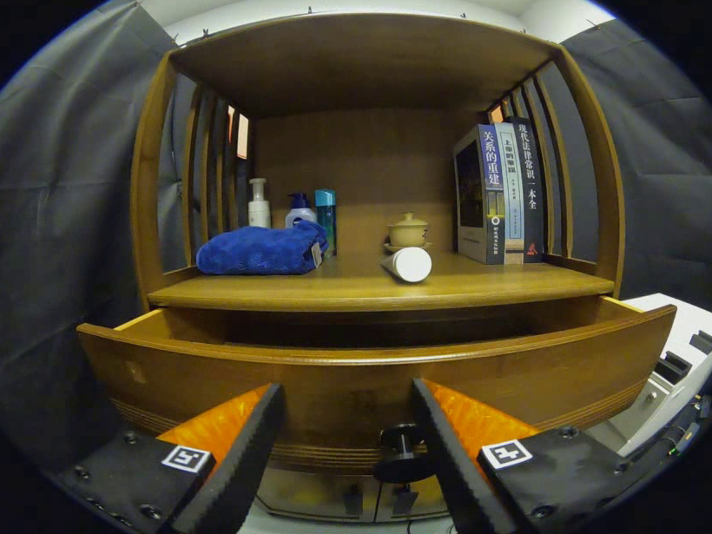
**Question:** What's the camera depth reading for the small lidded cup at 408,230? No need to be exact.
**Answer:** approx. 517mm

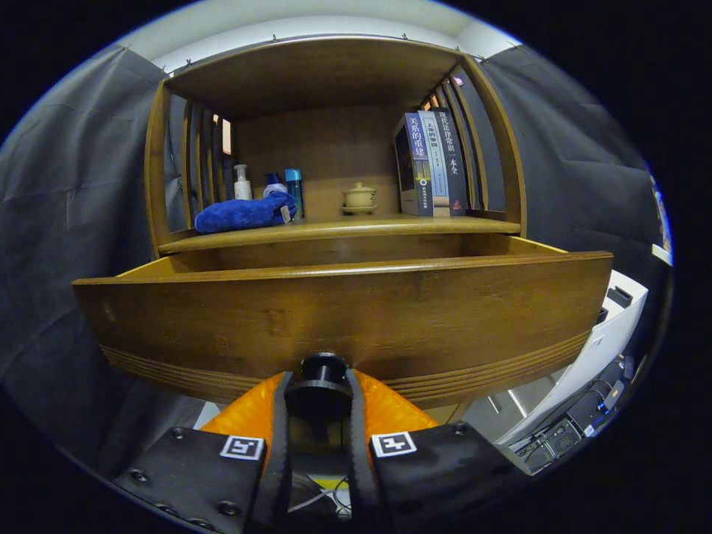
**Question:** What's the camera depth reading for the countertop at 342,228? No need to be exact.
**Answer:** approx. 306mm

